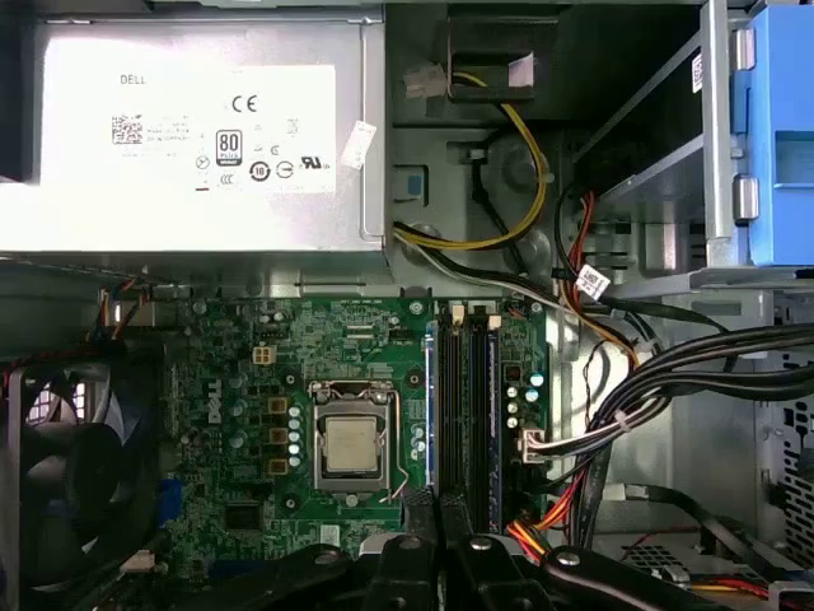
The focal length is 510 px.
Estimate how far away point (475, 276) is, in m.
0.289
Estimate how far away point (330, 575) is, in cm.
9.8
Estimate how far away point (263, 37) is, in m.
0.149
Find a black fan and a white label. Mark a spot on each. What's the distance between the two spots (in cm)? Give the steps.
Black fan: pixel (85, 474), depth: about 20.0 cm
White label: pixel (363, 133), depth: about 14.8 cm
Offset across the image: about 16.5 cm
Depth offset = 20.0 - 14.8 = 5.2 cm
Distance = sqrt(offset across the image^2 + depth offset^2) = sqrt(16.5^2 + 5.2^2) = 17.3 cm
